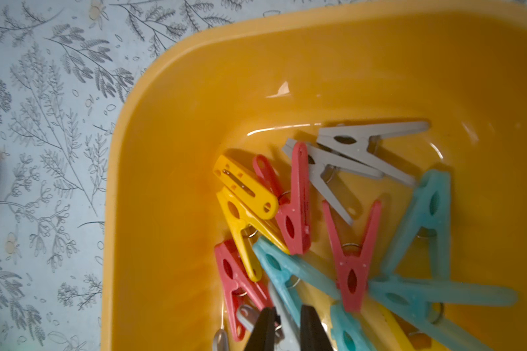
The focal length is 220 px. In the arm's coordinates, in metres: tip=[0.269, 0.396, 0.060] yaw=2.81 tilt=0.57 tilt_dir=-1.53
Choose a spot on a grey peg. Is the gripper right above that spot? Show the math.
Grey peg: pixel (290, 348)
Where the gripper would land: (302, 288)
Error right in the picture ≈ -0.006 m
Error up in the picture ≈ -0.031 m
Picture right, in the arm's axes = (cos(yaw), sin(yaw)) = (cos(2.81), sin(2.81)) = (-0.946, 0.326)
Picture up, in the arm's axes = (-sin(yaw), cos(yaw)) = (-0.326, -0.946)
Move = error right × picture right + error up × picture up = -0.006 × (-0.946, 0.326) + (-0.031) × (-0.326, -0.946) = (0.016, 0.027) m
New position = tip + move = (0.269, 0.396) + (0.016, 0.027) = (0.285, 0.423) m
Distance to move = √(0.016² + 0.027²) = 0.031 m
Lined up (within 0.02 m)? 0.031 ≥ 0.02, so no
